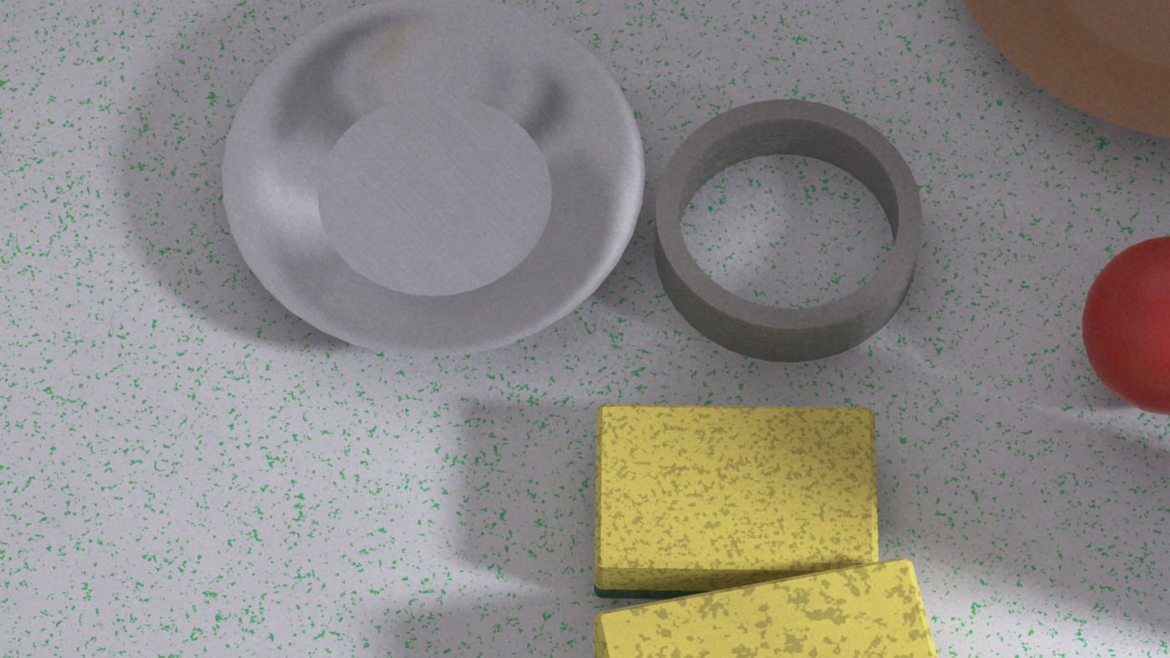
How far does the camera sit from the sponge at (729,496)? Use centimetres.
Approximately 132 centimetres
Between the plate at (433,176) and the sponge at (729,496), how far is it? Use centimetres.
Approximately 17 centimetres
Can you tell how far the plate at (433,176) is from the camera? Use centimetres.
Approximately 140 centimetres
